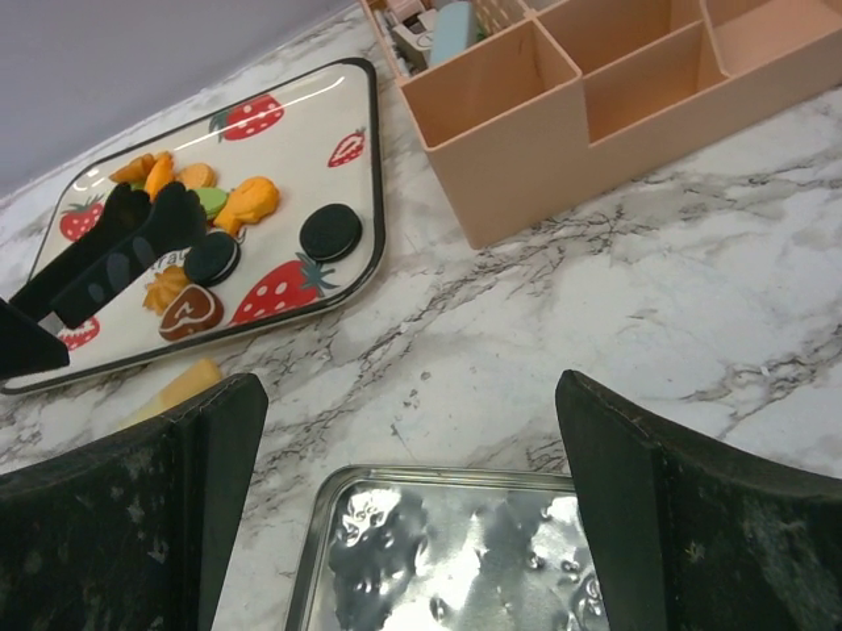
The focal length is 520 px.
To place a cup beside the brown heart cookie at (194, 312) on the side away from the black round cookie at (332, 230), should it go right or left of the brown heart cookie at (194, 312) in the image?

left

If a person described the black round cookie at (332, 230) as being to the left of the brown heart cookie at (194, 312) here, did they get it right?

no

